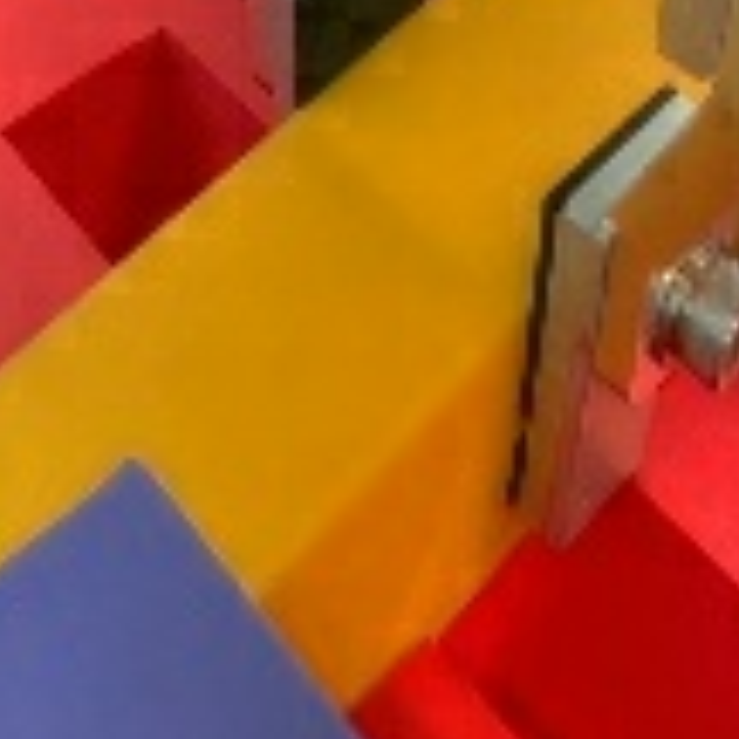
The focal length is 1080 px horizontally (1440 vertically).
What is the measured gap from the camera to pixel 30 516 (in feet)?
0.340

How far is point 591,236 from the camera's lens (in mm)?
107

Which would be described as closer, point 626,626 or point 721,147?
point 721,147

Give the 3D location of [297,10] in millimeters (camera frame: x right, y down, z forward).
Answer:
(-8, -31, 130)

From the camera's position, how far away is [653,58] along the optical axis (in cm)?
14.2

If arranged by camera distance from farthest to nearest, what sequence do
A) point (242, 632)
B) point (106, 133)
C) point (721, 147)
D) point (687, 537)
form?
point (106, 133) > point (687, 537) > point (721, 147) > point (242, 632)

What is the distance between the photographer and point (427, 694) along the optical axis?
0.424ft

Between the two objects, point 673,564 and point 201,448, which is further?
point 673,564

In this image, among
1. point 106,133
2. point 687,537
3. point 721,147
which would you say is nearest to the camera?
point 721,147

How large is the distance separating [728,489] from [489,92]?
2.05 inches

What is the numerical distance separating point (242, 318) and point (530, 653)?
80mm

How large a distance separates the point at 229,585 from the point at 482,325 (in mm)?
51

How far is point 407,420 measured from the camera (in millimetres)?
109

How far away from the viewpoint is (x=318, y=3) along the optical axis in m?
0.132

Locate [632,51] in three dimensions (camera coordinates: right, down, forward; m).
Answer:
(0.034, -0.030, 0.142)

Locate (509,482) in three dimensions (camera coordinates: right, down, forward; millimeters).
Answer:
(18, 11, 134)

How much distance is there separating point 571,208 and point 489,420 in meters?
0.021

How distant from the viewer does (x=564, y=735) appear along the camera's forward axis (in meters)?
0.177

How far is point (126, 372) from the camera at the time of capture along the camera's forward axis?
11.3cm

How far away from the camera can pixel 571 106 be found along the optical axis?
13.6 centimetres

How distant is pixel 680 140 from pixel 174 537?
0.061m

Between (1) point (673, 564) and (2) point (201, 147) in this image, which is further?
(2) point (201, 147)
